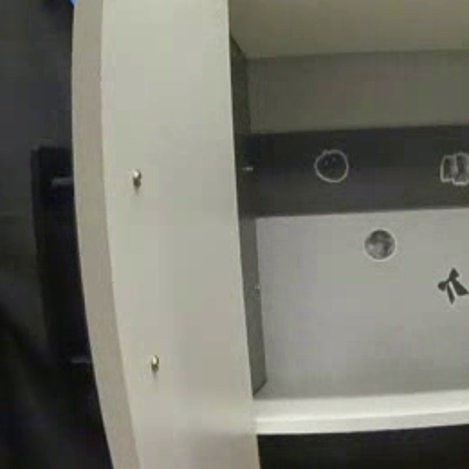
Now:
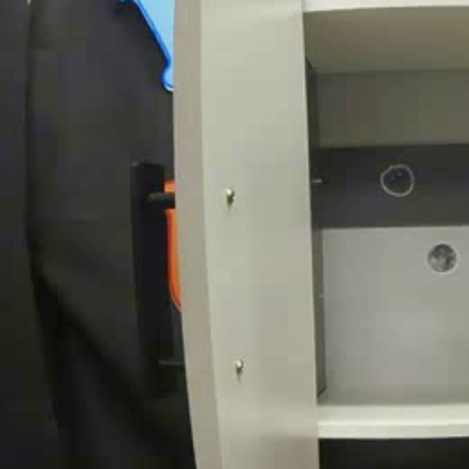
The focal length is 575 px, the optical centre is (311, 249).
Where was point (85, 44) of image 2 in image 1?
[15, 36]
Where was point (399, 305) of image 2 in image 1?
[337, 294]
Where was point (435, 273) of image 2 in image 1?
[373, 260]
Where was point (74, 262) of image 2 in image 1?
[7, 260]
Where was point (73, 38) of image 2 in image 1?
[2, 31]
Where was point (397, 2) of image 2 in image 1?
out of view
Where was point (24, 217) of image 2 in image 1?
out of view
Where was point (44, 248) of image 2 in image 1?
out of view
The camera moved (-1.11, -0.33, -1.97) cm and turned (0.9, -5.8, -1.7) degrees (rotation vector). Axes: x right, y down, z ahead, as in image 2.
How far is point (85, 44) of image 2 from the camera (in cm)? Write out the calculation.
Same point in image 1: (15, 36)
Lens distortion: too large to triangulate
Estimated depth ≈ 91.8 cm
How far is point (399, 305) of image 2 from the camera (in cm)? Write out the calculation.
Same point in image 1: (337, 294)
Lens distortion: too large to triangulate
Estimated depth ≈ 70.3 cm
